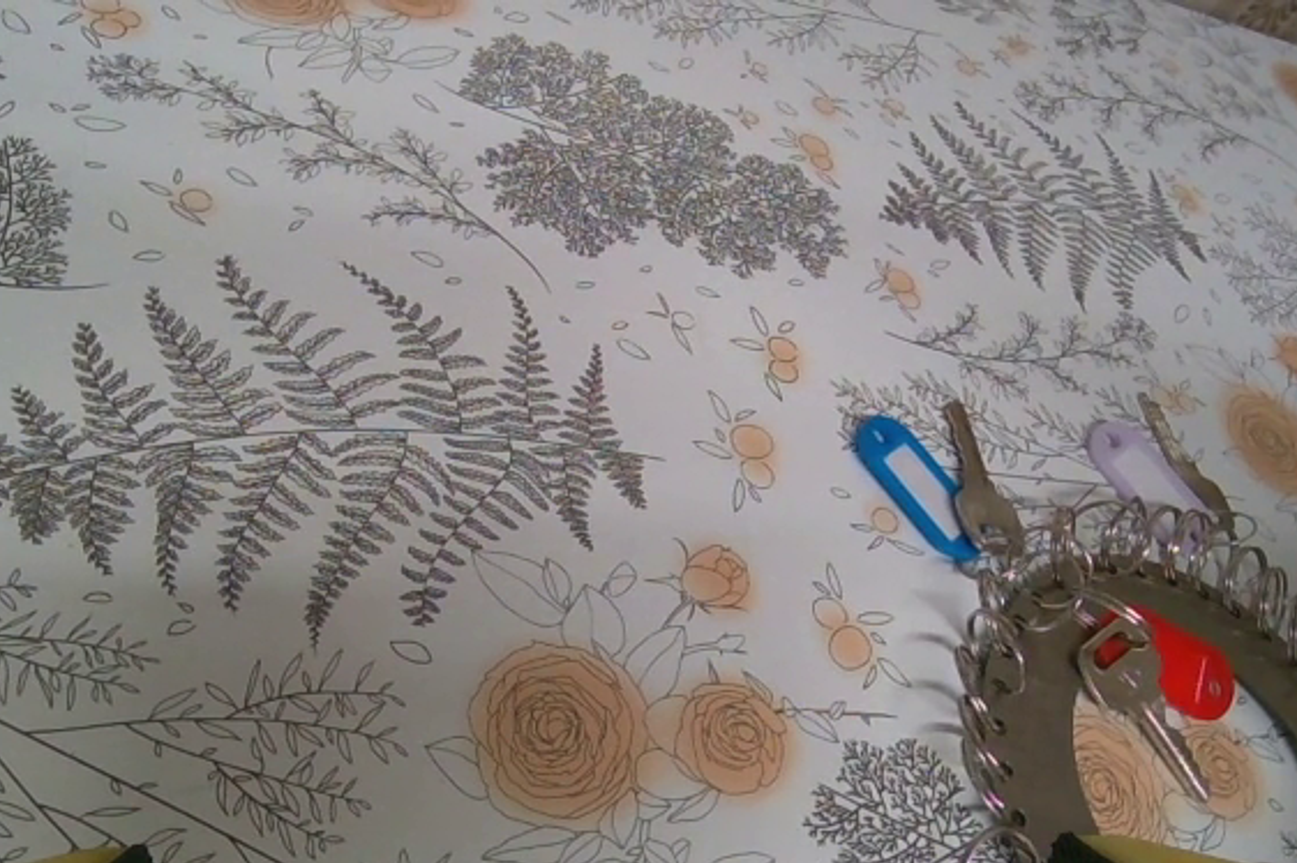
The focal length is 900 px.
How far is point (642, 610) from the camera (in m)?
0.21
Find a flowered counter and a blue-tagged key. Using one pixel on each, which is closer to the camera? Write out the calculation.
Flowered counter: pixel (298, 278), depth ~ 22.5 cm
Blue-tagged key: pixel (908, 476), depth ~ 25.7 cm
Comparison: 22.5 < 25.7
Closer: flowered counter
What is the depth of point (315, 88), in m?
0.25
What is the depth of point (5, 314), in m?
0.20
